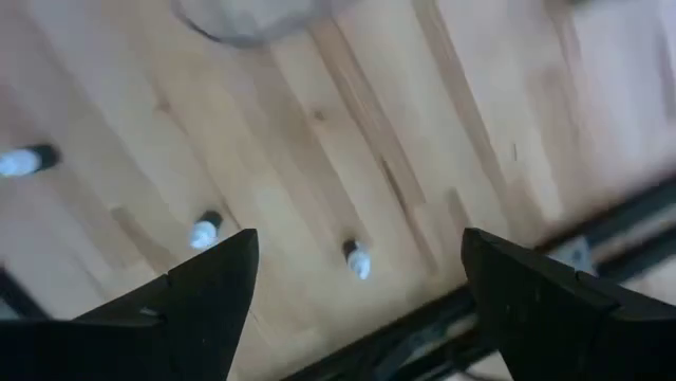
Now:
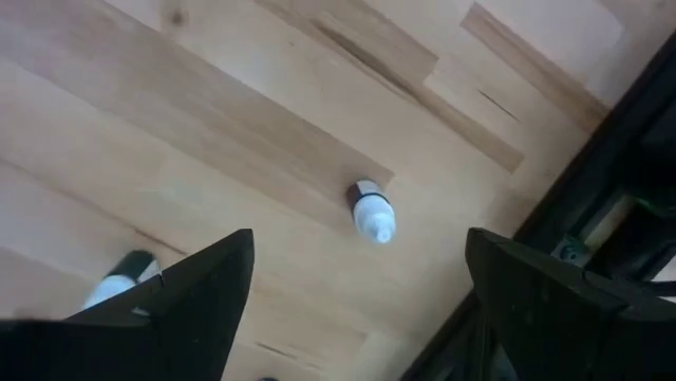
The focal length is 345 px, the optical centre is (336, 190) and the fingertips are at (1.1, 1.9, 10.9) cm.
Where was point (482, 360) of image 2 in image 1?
[364, 371]
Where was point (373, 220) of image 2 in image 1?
[360, 265]
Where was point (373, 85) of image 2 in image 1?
[390, 197]
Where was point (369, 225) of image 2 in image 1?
[357, 267]
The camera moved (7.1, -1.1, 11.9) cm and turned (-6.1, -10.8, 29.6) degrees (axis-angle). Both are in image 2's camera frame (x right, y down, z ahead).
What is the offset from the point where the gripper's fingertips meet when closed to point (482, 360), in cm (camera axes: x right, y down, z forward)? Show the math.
Match in image 1: (364, 371)
Lens distortion: small
Corrected for the turn = (364, 371) rotated by (6.1, 10.8, -29.6) degrees = (505, 283)
Disparity in y = 283 - 360 = -77 px
Pixels from centre = 283 - 190 = 93 px
Depth = (focal length · move down - pixels from centre · move ahead) / disparity = (345 · (-1.1) - 93 · 11.9) / (-77) = (-379.5 - 1106.7) / (-77) = -1486.2 / (-77) = 19.3 cm
Right of the camera = (x - centre x) · depth / focal length = (482 - 336) · 19.3 / 345 = 8.2 cm
Down from the camera = (y - centre y) · depth / focal length = (360 - 190) · 19.3 / 345 = 9.5 cm
Offset = (right, down, depth) - fingertips = (8.2, 9.5, 19.3) - (1.1, 1.9, 10.9) = (7.1, 7.6, 8.4) cm
If I closed now, would that point be between the fingertips? no
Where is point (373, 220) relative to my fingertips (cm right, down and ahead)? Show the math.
Match in image 1: (360, 265)
Lens distortion: small
Corrected for the turn = (360, 265) rotated by (6.1, 10.8, -29.6) degrees = (449, 192)
Disparity in x = 449 - 373 = 76 px
Pixels from centre = 449 - 336 = 113 px
Depth = (focal length · move right - pixels from centre · move ahead) / disparity = (345 · 7.1 - 113 · 11.9) / 76 = (2449.5 - 1344.7) / 76 = 1104.8 / 76 = 14.5 cm
Right of the camera = (x - centre x) · depth / focal length = (373 - 336) · 14.5 / 345 = 1.6 cm
Down from the camera = (y - centre y) · depth / focal length = (220 - 190) · 14.5 / 345 = 1.3 cm
Offset = (right, down, depth) - fingertips = (1.6, 1.3, 14.5) - (1.1, 1.9, 10.9) = (0.5, -0.6, 3.6) cm
If I closed now, would that point be between the fingertips? no
